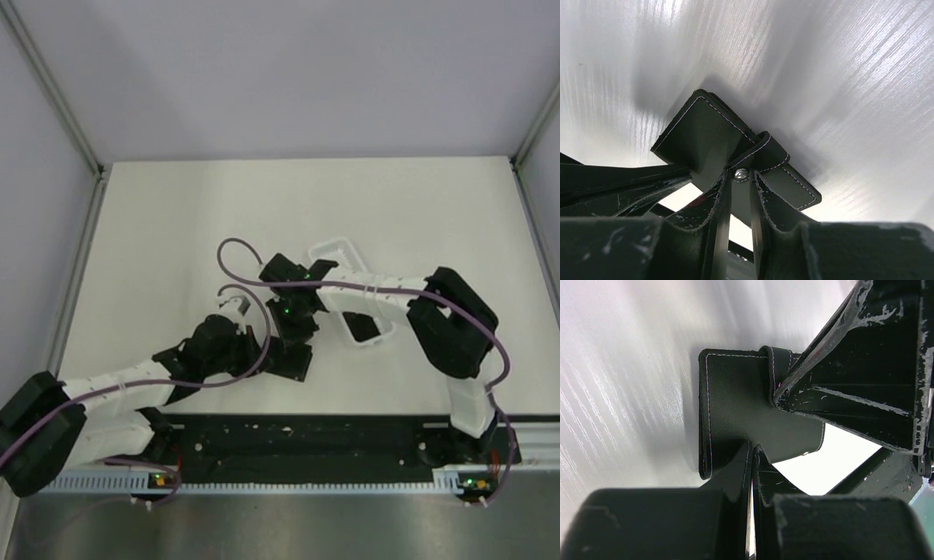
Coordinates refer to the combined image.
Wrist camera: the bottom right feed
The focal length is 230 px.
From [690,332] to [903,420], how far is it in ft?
0.387

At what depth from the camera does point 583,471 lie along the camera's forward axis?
0.362 feet

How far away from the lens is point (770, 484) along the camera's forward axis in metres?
0.081

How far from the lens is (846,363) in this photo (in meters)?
0.101

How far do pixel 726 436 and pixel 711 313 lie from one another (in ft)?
0.245

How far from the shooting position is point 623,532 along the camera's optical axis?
0.030 meters

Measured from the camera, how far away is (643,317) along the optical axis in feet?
0.373

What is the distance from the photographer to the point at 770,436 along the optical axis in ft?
0.535

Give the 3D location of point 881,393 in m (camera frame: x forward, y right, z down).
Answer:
(0.096, 0.056, -0.011)

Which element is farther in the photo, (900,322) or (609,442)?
(609,442)

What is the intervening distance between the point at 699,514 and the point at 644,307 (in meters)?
0.117

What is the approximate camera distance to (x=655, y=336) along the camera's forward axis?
119 millimetres

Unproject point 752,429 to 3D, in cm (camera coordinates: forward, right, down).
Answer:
(15.3, 0.2, 0.6)

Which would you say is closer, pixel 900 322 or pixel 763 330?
pixel 900 322

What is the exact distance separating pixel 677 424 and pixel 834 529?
0.117m

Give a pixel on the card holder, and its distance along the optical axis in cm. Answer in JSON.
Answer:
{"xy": [735, 406], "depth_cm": 14.3}

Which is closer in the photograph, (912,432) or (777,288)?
(912,432)

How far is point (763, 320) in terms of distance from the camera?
0.156 m
